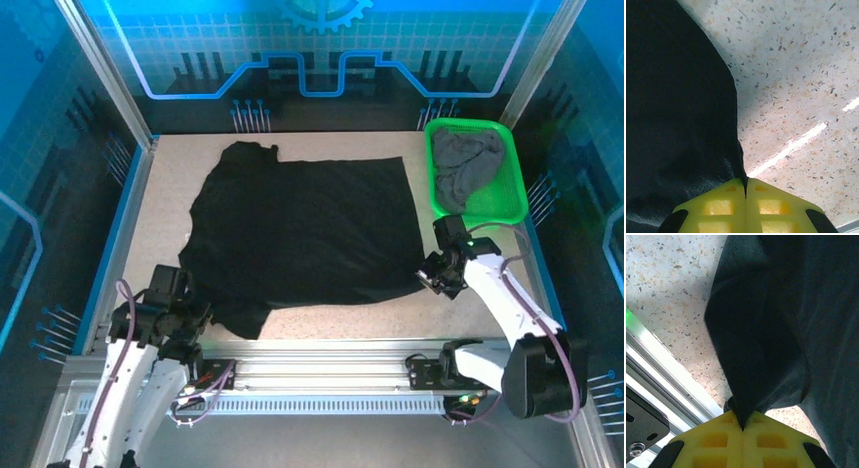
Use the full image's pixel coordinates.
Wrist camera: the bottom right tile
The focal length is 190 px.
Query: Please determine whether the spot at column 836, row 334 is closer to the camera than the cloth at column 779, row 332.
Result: nope
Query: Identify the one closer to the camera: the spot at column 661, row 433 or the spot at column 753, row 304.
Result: the spot at column 753, row 304
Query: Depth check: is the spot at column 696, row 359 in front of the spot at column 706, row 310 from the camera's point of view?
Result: nope
